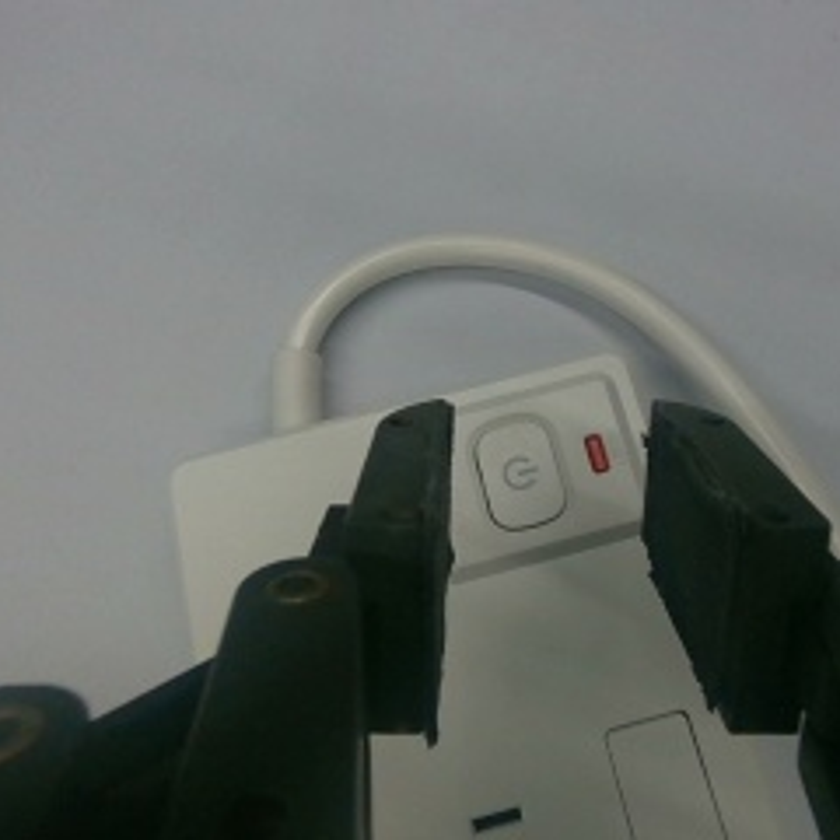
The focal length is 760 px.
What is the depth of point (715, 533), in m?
0.080
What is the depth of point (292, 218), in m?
0.172
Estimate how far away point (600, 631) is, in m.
0.122
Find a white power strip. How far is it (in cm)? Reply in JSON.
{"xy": [582, 750], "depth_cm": 11.7}
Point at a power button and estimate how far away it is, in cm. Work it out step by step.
Pixel: (512, 449)
Opposite edges: (504, 420), (535, 528)
Size in pixels = sqrt((535 - 504)^2 + (528 - 420)^2) = 112 px
Physical size ≈ 1.9 cm
Distance from the camera = focal length * physical size / size in pixels = 760 * 1.9 / 112 = 12.9 cm
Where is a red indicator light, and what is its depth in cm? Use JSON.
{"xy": [600, 460], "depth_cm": 12.7}
